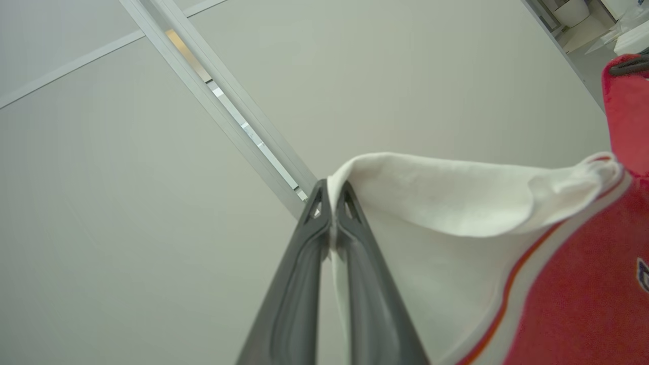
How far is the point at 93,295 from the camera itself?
0.368 metres

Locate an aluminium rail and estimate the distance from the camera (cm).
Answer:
(228, 111), 47.8 cm

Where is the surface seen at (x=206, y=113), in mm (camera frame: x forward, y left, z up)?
(473, 231, 116)

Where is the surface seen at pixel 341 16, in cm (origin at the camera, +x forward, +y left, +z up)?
(57.6, -3.8, 36.9)

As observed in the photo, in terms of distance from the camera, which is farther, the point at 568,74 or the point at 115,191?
the point at 568,74

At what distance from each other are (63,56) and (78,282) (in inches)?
16.20

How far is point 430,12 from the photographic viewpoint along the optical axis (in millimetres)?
596

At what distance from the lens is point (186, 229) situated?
0.421 metres

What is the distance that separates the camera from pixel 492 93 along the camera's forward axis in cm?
62.6

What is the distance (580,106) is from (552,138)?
158 mm

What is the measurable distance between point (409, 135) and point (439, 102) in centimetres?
12.4

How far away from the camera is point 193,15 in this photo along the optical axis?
1.651 ft

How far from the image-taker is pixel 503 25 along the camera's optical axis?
63.7cm

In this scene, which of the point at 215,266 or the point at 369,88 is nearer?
the point at 215,266

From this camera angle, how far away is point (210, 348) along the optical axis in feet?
1.274

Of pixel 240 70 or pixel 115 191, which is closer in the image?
pixel 115 191

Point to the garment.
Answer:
(456, 198)

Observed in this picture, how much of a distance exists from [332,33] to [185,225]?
1.687 feet

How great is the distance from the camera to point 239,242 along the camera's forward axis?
435mm
